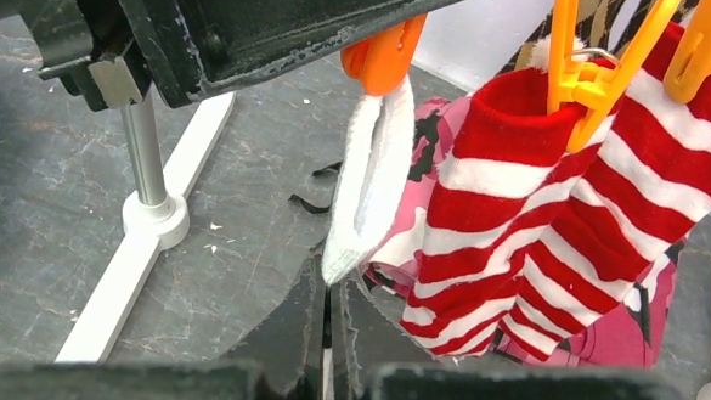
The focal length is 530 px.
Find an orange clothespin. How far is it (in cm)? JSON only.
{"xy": [378, 57], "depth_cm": 12.6}
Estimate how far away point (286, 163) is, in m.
0.56
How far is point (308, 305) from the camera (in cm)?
10.4
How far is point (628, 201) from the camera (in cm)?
25.0
